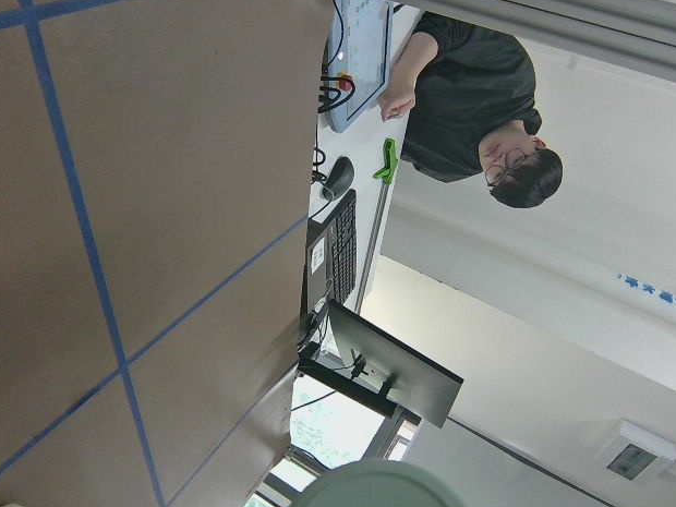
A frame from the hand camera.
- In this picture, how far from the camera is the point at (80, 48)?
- 390 mm
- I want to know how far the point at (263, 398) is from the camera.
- 1054 mm
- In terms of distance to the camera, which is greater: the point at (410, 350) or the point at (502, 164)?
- The point at (502, 164)
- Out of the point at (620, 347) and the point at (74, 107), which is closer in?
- The point at (74, 107)
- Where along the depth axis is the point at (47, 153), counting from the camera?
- 403 mm
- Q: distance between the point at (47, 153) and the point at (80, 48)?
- 85 mm
